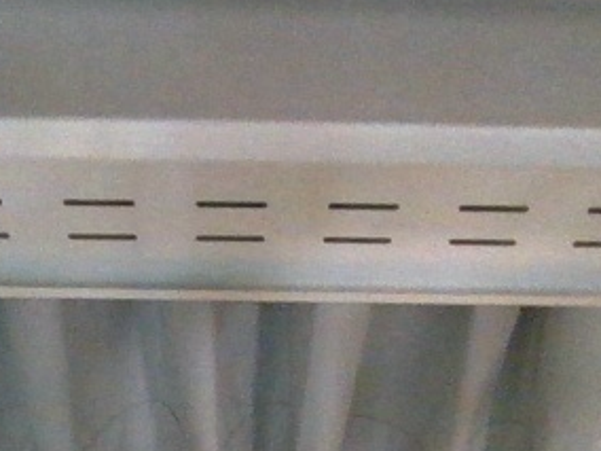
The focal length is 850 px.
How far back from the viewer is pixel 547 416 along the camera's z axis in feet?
2.435

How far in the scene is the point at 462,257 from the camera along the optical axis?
0.587 m

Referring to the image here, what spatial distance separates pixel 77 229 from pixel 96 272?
0.041m

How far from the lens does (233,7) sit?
0.507 metres

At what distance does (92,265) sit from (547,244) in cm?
30.1

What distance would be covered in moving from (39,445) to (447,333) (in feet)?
1.205

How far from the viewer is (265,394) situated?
0.750 meters

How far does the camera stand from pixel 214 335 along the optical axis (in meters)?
0.709

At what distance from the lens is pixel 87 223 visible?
0.537 meters

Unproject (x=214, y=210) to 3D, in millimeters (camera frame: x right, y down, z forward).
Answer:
(-55, -9, 537)

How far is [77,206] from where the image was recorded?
1.724ft

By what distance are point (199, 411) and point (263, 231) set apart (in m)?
0.229

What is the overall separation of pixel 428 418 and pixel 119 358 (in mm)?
282

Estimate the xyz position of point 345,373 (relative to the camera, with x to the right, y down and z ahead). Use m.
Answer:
(0.038, 0.126, 0.719)

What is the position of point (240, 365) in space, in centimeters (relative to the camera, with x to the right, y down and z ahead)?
(-5.4, 12.4, 74.0)

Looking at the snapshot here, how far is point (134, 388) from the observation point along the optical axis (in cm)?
74.6

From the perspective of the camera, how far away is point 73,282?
572mm
